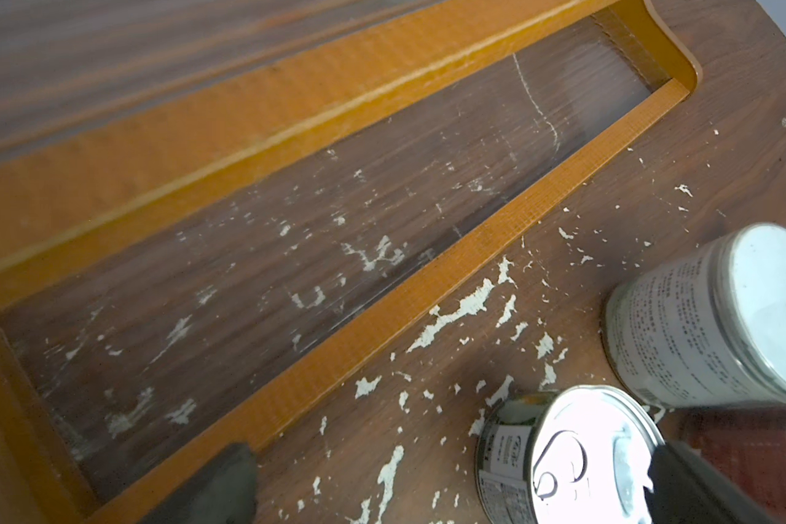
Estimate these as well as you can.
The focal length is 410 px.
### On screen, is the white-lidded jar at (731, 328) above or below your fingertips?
above

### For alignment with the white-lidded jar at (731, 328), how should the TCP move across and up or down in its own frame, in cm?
right: 13.5 cm, down: 4.1 cm

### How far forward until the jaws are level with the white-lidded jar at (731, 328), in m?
0.094 m

